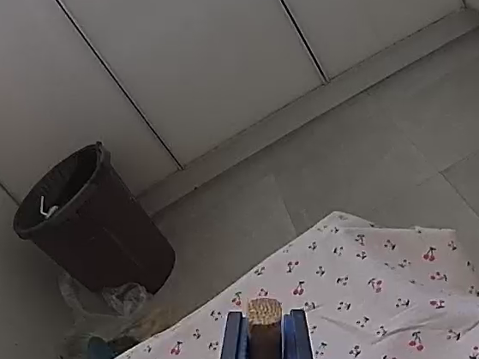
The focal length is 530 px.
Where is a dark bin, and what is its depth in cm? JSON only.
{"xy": [97, 231], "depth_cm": 100.1}
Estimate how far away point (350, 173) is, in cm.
109.8
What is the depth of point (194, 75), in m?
1.159
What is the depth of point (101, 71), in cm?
110.5
